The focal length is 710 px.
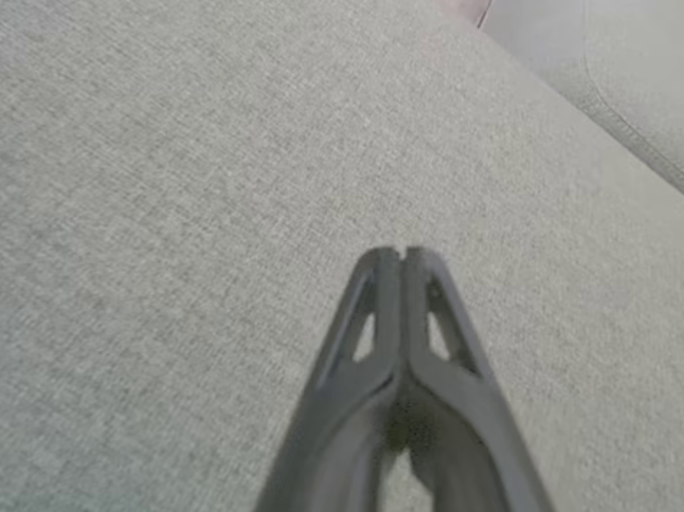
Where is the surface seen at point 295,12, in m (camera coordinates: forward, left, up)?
(0.283, 0.019, 0.099)

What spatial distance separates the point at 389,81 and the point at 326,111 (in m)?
0.052

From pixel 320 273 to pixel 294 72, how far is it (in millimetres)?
92

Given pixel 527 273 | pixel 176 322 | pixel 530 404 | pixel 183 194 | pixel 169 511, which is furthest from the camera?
pixel 527 273

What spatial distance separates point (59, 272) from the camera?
157mm

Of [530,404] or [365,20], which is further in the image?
[365,20]

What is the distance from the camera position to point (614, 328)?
0.268 metres

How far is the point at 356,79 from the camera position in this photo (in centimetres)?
27.4

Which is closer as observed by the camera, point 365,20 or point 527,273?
point 527,273

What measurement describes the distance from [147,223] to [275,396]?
53 millimetres

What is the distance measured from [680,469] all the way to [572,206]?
0.122 meters

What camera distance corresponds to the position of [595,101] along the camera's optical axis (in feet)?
2.036

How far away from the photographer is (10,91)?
0.586 ft

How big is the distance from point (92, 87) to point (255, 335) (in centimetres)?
8.3

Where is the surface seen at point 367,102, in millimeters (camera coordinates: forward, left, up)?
(268, -10, 59)

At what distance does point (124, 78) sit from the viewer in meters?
0.204

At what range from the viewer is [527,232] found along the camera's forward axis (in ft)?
0.902

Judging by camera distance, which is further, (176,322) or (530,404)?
(530,404)

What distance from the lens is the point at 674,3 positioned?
3.113 ft

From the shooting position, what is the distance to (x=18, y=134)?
0.172 m

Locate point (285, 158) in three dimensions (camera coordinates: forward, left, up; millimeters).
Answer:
(222, 17, 31)

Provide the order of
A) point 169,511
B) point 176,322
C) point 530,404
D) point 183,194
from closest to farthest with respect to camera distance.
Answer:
point 169,511 → point 176,322 → point 183,194 → point 530,404

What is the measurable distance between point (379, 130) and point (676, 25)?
764 mm
